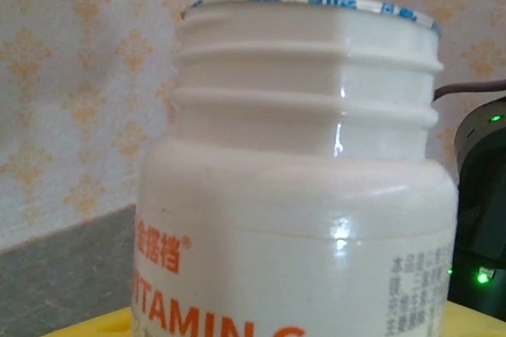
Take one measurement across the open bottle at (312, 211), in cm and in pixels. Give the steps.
Physical size ≈ 4.2 cm
Edges: (138, 204), (455, 218)
Apparent size = √((455 − 138)² + (218 − 204)²) = 317 px
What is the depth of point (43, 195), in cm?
54.5
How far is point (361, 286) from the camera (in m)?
0.051
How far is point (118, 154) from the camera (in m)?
0.619
